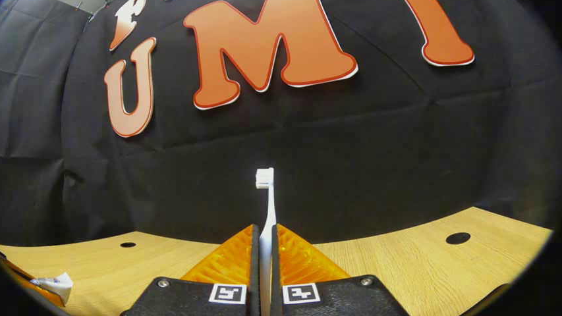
Q1. What's the distance from my viewpoint to the spot at <151, 140>? Tell me briefly.
A1. I'd say 512 mm.

Q2. What distance separates the spot at <151, 213> from the spot at <167, 164>? Tell me briefly.
A2. Estimated: 230 mm.

Q3. Estimate the distance from the camera to the spot at <167, 164>. Tell me briefly.
A3. The camera is 517 mm from the spot at <167, 164>.

Q4. From where this photo was taken, how far away is the spot at <180, 269>? Tell me briefly.
A4. About 388 mm.

